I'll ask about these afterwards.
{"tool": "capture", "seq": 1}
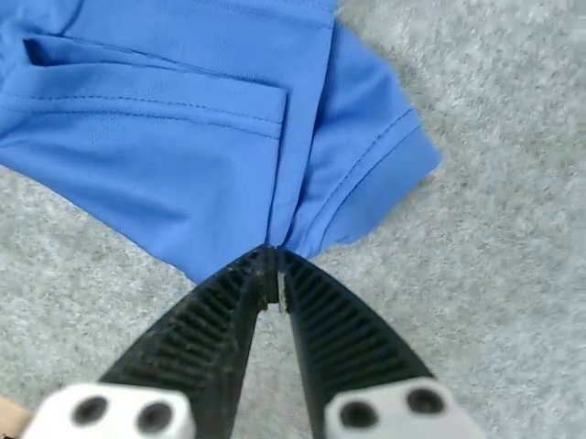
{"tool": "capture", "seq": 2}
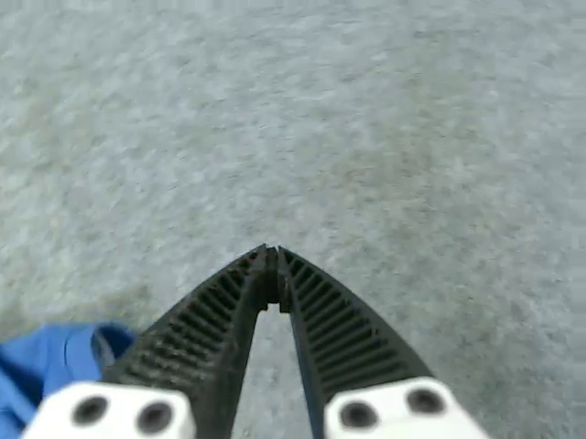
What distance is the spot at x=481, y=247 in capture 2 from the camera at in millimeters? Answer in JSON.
{"value_mm": 244}
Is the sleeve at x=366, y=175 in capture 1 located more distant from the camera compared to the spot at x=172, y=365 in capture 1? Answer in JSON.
{"value": true}
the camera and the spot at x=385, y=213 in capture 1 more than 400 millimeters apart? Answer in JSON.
{"value": false}
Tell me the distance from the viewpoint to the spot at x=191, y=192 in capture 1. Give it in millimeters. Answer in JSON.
{"value_mm": 185}
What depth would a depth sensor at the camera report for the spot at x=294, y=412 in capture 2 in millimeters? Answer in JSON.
{"value_mm": 221}
